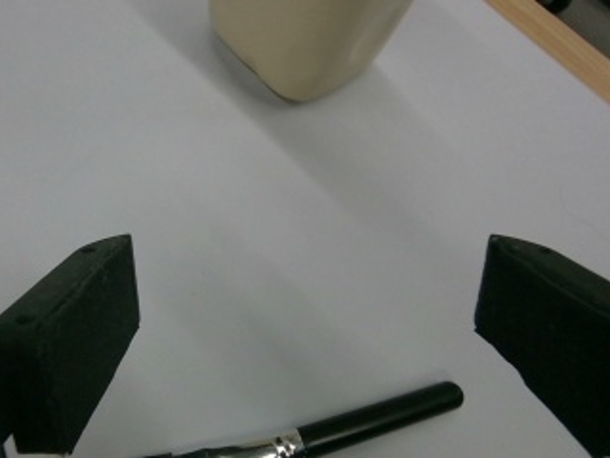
What distance is there between the cup at (305, 44) and point (88, 71)?
=> Approx. 10.6 centimetres.
What's the depth to the cup at (305, 44)?
=> Approx. 18.1 centimetres.
Need depth of point (88, 71) from the camera.
=> Approx. 19.1 centimetres.
Next: depth of point (445, 136) minus depth of point (222, 220).
=> Approx. 6.4 centimetres.
Now determine: point (69, 144) or point (361, 145), which is farther from the camera?
=> Point (361, 145).
depth of point (473, 161)
=> Approx. 24.7 centimetres.
